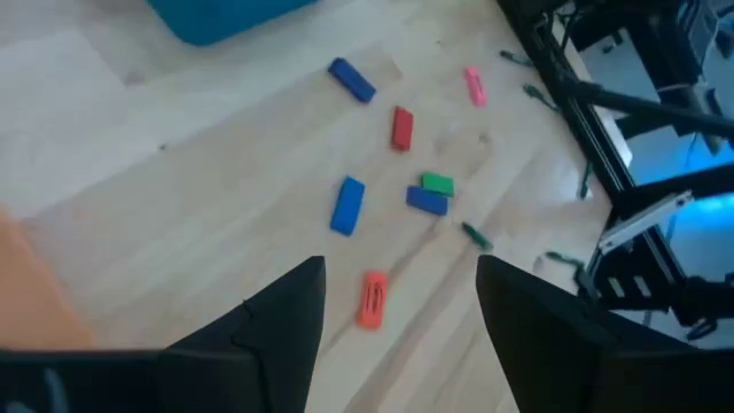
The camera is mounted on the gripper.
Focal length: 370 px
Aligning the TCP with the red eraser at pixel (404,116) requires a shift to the right.
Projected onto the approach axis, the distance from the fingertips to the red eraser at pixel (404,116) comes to 30 centimeters.
